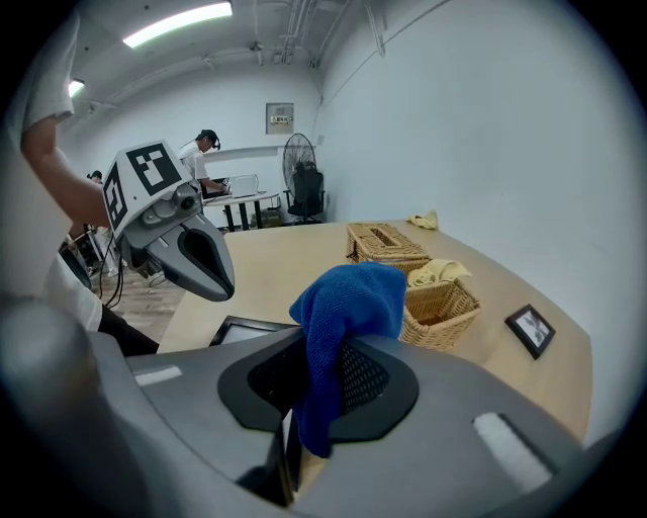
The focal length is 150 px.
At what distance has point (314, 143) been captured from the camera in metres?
2.308

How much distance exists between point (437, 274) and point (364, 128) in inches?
57.40

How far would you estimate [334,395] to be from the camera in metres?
0.083

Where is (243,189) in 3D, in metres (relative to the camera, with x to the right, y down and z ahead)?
(-0.901, -0.727, 1.500)

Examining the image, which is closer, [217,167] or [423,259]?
[423,259]

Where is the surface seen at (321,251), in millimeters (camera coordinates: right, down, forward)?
(-8, -12, 459)

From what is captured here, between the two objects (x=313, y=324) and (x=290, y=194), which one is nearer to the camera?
(x=313, y=324)

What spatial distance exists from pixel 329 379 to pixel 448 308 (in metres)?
0.231

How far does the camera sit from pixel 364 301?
98 mm

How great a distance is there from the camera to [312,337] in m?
0.085

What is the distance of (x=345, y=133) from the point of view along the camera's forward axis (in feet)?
4.674

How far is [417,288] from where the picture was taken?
0.187 meters

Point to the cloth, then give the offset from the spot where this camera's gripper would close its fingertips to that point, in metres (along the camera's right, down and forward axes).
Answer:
(343, 320), offset (0.018, -0.013, -0.017)

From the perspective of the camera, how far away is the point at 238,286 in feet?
1.014

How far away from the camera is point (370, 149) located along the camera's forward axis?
109.4 centimetres

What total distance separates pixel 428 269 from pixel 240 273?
0.410 meters

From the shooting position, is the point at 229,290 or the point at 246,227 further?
the point at 246,227

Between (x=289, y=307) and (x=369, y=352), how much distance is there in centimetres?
22.1
